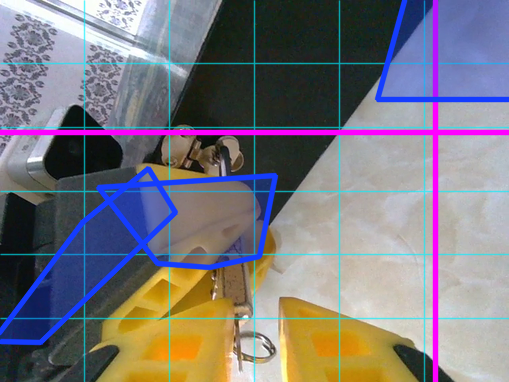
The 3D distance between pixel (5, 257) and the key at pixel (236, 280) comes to 7.5 cm.
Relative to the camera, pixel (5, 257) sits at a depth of 10.0 cm.
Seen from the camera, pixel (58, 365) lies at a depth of 8.0 cm.
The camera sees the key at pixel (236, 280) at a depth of 10.1 cm.
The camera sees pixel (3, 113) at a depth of 59.3 cm.
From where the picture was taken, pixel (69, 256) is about 9.2 cm away.
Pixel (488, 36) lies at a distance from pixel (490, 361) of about 11.2 cm.
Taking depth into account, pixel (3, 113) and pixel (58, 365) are 69.8 cm apart.
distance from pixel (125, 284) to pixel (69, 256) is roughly 2.3 cm
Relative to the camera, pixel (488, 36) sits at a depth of 11.5 cm.
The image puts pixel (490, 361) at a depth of 9.7 cm.
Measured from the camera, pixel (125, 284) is 8.2 cm away.
